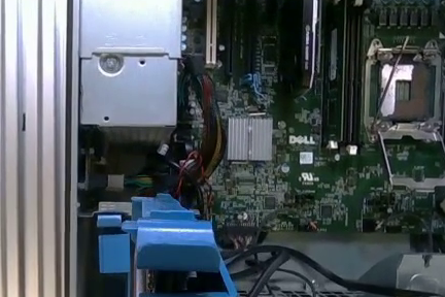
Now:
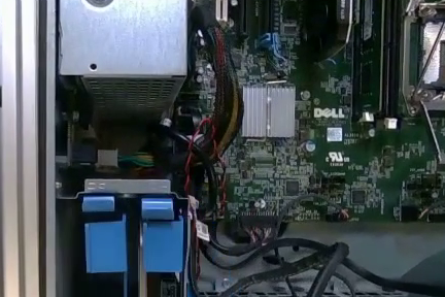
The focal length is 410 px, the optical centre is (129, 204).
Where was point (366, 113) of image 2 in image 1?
[331, 142]
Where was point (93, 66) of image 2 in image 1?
[106, 118]
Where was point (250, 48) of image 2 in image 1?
[236, 85]
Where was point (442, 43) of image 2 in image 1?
[397, 82]
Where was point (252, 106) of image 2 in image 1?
[236, 134]
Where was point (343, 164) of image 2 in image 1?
[313, 183]
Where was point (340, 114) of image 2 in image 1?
[311, 141]
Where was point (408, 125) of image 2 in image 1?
[368, 151]
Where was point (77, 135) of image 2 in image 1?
[92, 164]
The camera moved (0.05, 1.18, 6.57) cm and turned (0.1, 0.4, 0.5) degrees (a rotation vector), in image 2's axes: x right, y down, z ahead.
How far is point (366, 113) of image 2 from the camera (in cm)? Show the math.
Same point in image 1: (331, 142)
Lens distortion: small
Without the rotation = (331, 142) rotated by (-0.1, -0.4, -0.5) degrees = (327, 141)
Shift in x = 327 - 366 = -39 px
Pixels from centre = 327 - 129 = 198 px
Depth = (focal length × move right - pixels from centre × move ahead) / shift = (410 × 0.05 - 198 × 6.57) / (-39) = (20.5 - 1300.86) / (-39) = -1280.36 / (-39) = 32.8 cm
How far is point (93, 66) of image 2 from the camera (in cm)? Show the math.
Same point in image 1: (106, 118)
Lens distortion: small
Without the rotation = (106, 118) rotated by (-0.1, -0.4, -0.5) degrees = (102, 119)
Shift in y = 119 - 66 = 53 px
Pixels from centre = 119 - 204 = -85 px
Depth = (focal length × move down - pixels from centre × move ahead) / shift = (410 × 1.18 - (-85) × 6.57) / 53 = (483.8 - (-558.45)) / 53 = 1042.25 / 53 = 19.7 cm
